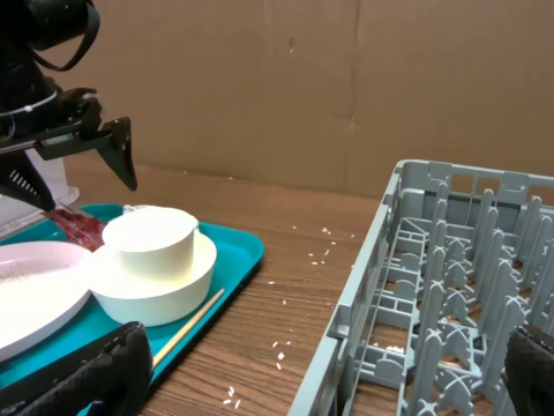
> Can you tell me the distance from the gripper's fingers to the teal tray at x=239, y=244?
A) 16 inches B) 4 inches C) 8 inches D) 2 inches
A)
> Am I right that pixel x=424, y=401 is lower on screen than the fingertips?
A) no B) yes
B)
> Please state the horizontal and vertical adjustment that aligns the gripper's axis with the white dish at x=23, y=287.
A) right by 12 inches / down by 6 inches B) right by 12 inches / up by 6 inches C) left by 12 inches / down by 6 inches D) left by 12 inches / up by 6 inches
C)
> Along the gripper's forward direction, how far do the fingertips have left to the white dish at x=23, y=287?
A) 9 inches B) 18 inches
A)
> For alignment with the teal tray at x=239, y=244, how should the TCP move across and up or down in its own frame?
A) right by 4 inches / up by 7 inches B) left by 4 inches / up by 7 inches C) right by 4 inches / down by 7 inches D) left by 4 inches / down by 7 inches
D)
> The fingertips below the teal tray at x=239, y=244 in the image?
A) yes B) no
A)
